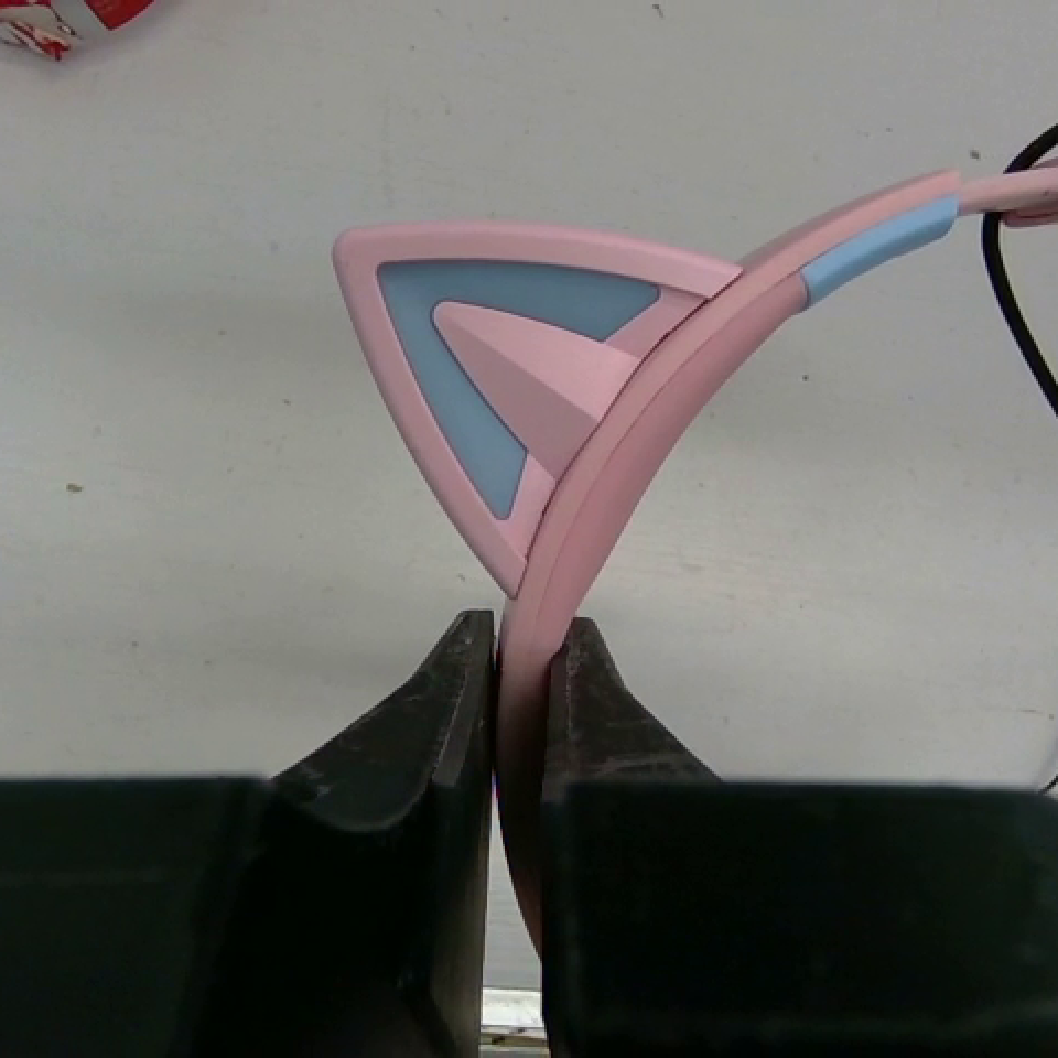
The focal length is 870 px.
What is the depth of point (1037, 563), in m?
0.480
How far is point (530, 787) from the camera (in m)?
0.121
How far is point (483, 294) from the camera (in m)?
0.116
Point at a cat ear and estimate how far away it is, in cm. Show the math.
Position in the image: (503, 331)
Edge pixels: (344, 236), (602, 416)
Size in the image = sqrt((602 - 344)**2 + (416 - 236)**2) = 315 px
Actual size ~ 4.2 cm
Distance = focal length * actual size / size in the image = 870 * 4.2 / 315 = 11.6 cm
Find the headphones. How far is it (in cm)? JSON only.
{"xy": [543, 358], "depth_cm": 11.5}
